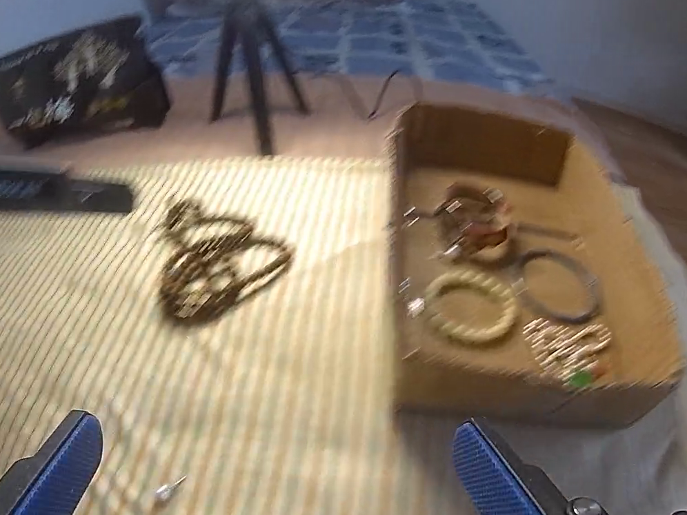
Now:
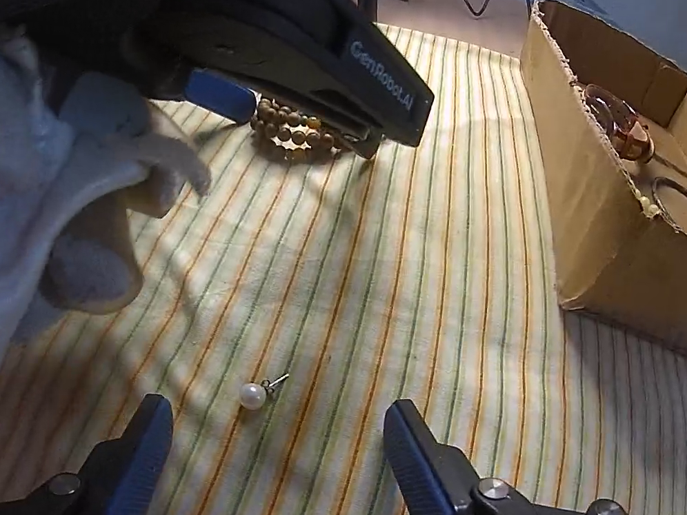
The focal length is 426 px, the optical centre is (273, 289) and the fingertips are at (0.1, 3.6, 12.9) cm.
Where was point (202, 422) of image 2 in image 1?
[135, 509]
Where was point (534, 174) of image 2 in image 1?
[385, 291]
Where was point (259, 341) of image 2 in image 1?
[167, 457]
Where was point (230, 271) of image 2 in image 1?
[148, 411]
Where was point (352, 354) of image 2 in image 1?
[223, 461]
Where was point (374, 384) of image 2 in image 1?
[238, 480]
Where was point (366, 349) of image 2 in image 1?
[233, 458]
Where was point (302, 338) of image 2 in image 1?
[193, 453]
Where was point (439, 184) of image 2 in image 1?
[297, 322]
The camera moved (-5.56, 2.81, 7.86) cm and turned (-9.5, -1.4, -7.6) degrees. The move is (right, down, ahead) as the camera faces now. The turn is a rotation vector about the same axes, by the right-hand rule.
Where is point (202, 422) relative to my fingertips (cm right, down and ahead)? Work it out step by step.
Same point in image 1: (135, 509)
Lens distortion: too large to triangulate
Depth ≈ 12.7 cm
Right of the camera ≈ -2.2 cm
Down from the camera ≈ 4.1 cm
From the fingertips = (right, down, depth) - fingertips = (-2.2, 4.1, 12.7) - (0.1, 3.6, 12.9) = (-2.3, 0.5, -0.2) cm
Is that point where the fingertips would close? maybe
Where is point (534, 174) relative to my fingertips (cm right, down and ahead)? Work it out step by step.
Same point in image 1: (385, 291)
Lens distortion: too large to triangulate
Depth ≈ 18.9 cm
Right of the camera ≈ 13.9 cm
Down from the camera ≈ -6.2 cm
From the fingertips = (right, down, depth) - fingertips = (13.9, -6.2, 18.9) - (0.1, 3.6, 12.9) = (13.8, -9.8, 6.0) cm
Is that point where the fingertips would close? no
